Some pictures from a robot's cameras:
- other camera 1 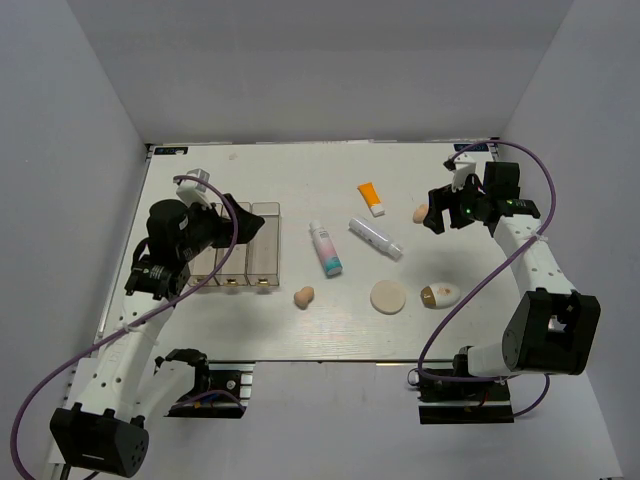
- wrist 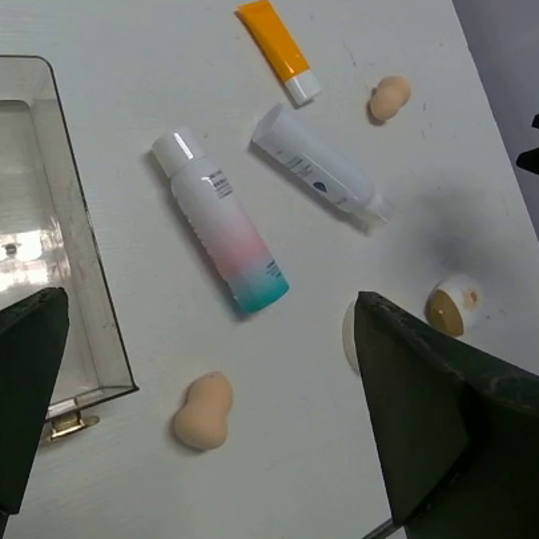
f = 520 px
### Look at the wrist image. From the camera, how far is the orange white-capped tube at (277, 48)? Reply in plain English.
The camera is separated from the orange white-capped tube at (277, 48) by 0.529 meters.

